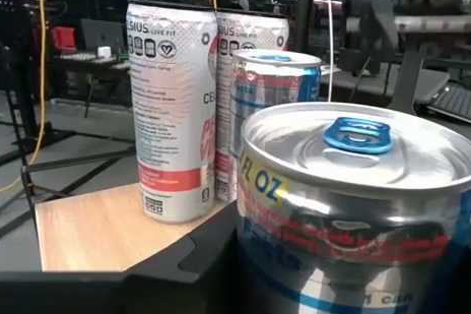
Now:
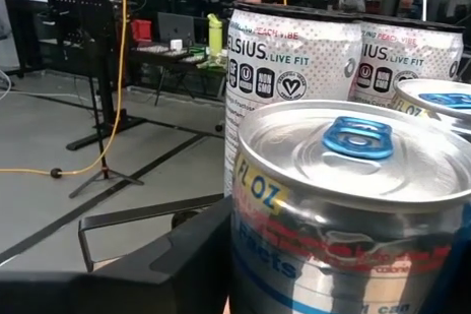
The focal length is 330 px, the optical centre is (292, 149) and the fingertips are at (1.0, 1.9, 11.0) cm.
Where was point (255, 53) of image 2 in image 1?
[142, 29]
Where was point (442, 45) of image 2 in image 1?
[267, 25]
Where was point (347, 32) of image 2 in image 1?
[203, 16]
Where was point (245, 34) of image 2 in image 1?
[135, 18]
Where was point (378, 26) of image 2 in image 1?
[227, 14]
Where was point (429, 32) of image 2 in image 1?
[258, 17]
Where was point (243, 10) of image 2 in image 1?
[135, 4]
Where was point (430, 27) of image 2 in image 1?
[258, 14]
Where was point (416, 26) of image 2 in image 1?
[249, 14]
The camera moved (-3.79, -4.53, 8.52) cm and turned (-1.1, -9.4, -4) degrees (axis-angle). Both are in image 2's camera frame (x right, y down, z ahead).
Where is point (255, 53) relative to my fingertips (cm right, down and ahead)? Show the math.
Match in image 1: (142, 29)
Lens distortion: small
With the camera's turn undone = (142, 29) rotated by (1.1, 9.4, 4) degrees = (211, 21)
Shift in x = 211 - 255 = -44 px
Pixels from centre = 211 - 292 = -81 px
Depth = (focal length * move right - pixels from centre * move ahead) / shift = (330 * (-3.79) - (-81) * 8.52) / (-44) = (-1250.7 - (-690.12)) / (-44) = -560.58 / (-44) = 12.7 cm
Right of the camera = (x - centre x) * depth / focal length = (255 - 292) * 12.7 / 330 = -1.4 cm
Down from the camera = (y - centre y) * depth / focal length = (53 - 149) * 12.7 / 330 = -3.7 cm
From the fingertips = (right, down, depth) - fingertips = (-1.4, -3.7, 12.7) - (1.0, 1.9, 11.0) = (-2.4, -5.6, 1.7) cm
If I closed now, would that point be between the fingertips? no
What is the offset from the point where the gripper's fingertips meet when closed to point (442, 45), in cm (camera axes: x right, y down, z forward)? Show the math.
Match in image 1: (267, 25)
Lens distortion: small
With the camera's turn undone = (267, 25) rotated by (1.1, 9.4, 4) degrees = (330, 18)
Shift in x = 330 - 442 = -112 px
Pixels from centre = 330 - 292 = 38 px
Depth = (focal length * move right - pixels from centre * move ahead) / shift = (330 * (-3.79) - 38 * 8.52) / (-112) = (-1250.7 - 323.76) / (-112) = -1574.46 / (-112) = 14.1 cm
Right of the camera = (x - centre x) * depth / focal length = (442 - 292) * 14.1 / 330 = 6.4 cm
Down from the camera = (y - centre y) * depth / focal length = (45 - 149) * 14.1 / 330 = -4.4 cm
From the fingertips = (right, down, depth) - fingertips = (6.4, -4.4, 14.1) - (1.0, 1.9, 11.0) = (5.4, -6.3, 3.1) cm
If I closed now, would that point be between the fingertips? no
